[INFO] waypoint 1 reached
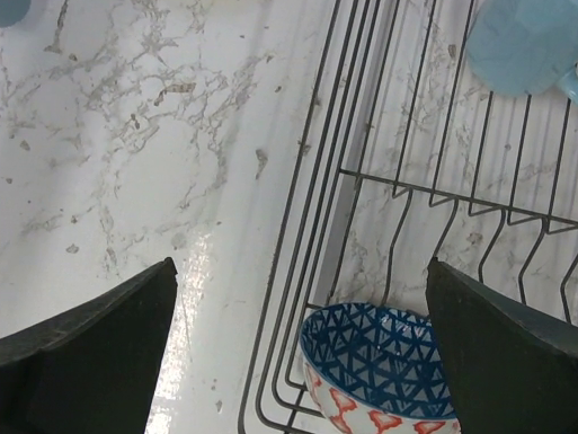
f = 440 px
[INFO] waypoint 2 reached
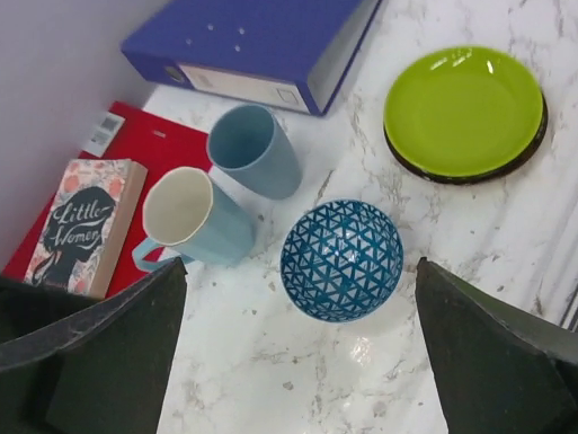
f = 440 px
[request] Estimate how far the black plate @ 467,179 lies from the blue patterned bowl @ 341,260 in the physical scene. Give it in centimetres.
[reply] 14.7cm
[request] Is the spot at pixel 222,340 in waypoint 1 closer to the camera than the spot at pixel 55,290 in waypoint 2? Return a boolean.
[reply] false
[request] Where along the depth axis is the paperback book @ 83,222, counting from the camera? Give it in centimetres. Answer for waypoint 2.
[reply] 59.8cm
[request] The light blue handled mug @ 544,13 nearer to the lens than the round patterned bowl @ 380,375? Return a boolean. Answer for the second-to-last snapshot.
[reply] true
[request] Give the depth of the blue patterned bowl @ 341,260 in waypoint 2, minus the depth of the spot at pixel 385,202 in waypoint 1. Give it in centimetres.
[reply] 9.0cm
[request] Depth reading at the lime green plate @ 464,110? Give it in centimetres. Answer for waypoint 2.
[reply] 44.6cm
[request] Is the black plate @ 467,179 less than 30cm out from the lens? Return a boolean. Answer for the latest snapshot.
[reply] false
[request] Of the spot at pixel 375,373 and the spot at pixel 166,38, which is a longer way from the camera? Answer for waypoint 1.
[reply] the spot at pixel 166,38
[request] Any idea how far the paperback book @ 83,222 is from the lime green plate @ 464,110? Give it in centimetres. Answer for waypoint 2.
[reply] 49.6cm
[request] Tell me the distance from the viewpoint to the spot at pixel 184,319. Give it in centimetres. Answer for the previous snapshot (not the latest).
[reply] 36.8cm
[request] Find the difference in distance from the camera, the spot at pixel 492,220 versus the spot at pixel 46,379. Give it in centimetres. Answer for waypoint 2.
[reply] 35.0cm
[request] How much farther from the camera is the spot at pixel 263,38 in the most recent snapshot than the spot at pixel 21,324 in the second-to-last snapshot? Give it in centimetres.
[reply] 15.9cm
